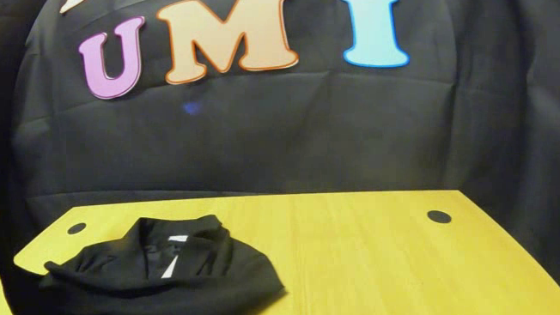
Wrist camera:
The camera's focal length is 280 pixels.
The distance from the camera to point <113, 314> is 0.27 m.
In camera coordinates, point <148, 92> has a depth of 0.79 m.
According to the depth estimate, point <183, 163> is 0.84 m from the camera.
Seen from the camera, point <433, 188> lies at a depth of 0.74 m.
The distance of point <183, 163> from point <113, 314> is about 0.61 m.
